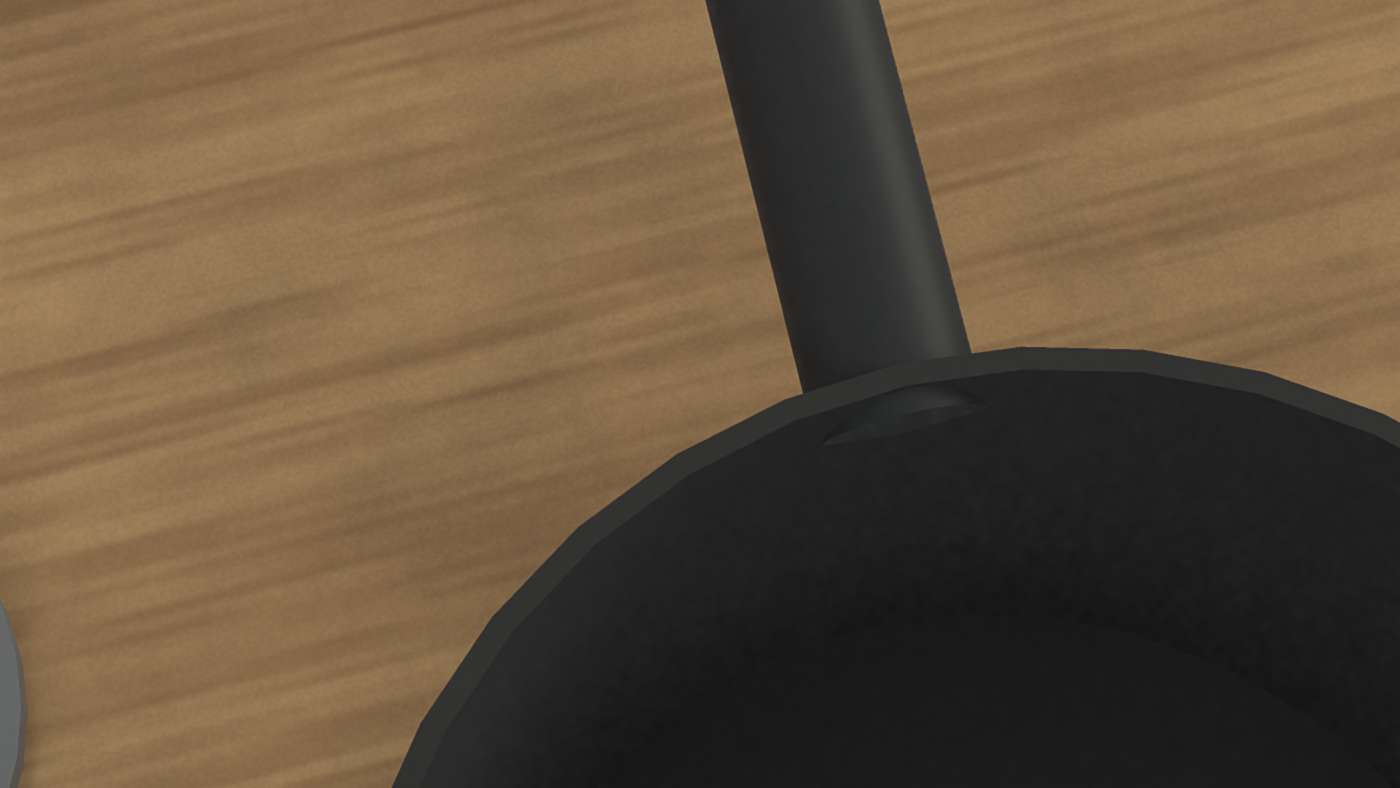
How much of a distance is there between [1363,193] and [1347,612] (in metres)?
0.100

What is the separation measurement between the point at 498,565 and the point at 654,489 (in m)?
0.101

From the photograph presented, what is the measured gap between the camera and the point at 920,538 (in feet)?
1.160

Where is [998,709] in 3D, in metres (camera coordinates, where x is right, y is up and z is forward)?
(0.045, -0.048, 0.382)

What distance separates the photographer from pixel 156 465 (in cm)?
40.1

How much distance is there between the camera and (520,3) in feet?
1.422

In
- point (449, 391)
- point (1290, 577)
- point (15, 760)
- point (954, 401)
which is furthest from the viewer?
point (449, 391)

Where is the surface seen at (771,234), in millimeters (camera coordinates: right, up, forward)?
(9, 20, 316)

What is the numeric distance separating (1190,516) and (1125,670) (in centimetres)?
5.0

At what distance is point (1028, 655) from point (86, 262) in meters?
0.166

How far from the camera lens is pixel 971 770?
0.378 meters

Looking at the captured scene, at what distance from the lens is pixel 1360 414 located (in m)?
0.302

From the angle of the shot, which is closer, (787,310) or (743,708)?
(787,310)

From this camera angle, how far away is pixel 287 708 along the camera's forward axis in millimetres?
386

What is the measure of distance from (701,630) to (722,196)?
0.306 feet

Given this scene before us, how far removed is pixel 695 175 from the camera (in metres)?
0.421

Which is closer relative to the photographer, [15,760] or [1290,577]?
[1290,577]

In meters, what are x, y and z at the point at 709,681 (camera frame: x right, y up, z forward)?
(0.001, -0.043, 0.377)

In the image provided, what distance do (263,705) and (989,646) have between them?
11.2cm

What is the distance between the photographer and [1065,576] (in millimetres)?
370

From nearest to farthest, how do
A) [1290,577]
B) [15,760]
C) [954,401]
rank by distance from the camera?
[954,401] → [1290,577] → [15,760]

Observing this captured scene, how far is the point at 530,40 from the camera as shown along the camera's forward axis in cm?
43.1
